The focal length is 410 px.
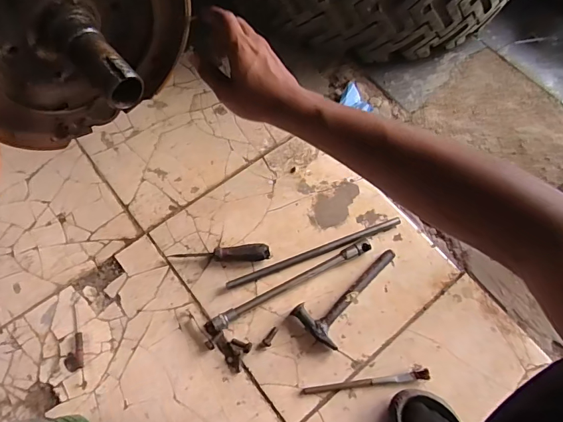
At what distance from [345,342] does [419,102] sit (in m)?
0.53

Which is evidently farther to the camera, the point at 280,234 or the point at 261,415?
the point at 280,234

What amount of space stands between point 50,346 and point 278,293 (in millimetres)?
365

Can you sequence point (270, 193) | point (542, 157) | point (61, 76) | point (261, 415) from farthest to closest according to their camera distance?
1. point (542, 157)
2. point (270, 193)
3. point (261, 415)
4. point (61, 76)

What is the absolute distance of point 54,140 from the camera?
1.514 ft

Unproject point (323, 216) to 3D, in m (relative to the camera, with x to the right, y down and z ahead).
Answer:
(0.076, 0.010, 0.756)

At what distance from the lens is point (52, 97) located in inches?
17.54

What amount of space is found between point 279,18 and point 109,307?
2.115 feet

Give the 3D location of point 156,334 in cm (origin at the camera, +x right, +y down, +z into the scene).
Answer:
(-19.9, 19.7, 64.8)

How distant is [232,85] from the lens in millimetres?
423

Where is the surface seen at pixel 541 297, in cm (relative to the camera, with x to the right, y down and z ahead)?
(17.8, 5.9, 29.1)

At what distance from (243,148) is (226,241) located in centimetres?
19.5

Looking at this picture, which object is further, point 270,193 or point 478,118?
point 478,118

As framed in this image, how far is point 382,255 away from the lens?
71.6cm

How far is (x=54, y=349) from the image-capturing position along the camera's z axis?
62.1cm

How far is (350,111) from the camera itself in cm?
39.1

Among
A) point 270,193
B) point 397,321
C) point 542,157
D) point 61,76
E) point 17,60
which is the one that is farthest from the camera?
point 542,157

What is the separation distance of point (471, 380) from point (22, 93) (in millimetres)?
731

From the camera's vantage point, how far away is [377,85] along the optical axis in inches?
35.19

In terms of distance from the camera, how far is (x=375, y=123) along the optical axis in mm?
374

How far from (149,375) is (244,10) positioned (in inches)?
29.70

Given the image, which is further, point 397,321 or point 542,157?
point 542,157

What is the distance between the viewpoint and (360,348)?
0.67 metres
